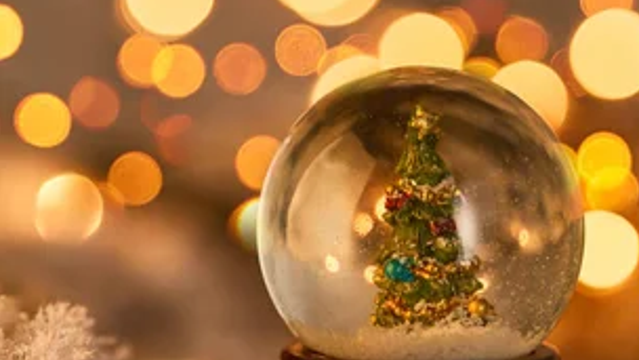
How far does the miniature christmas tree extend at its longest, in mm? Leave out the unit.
43
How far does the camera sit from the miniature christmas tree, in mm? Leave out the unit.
402
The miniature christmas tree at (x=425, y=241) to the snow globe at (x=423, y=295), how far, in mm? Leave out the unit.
11
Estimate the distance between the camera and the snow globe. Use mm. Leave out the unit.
402
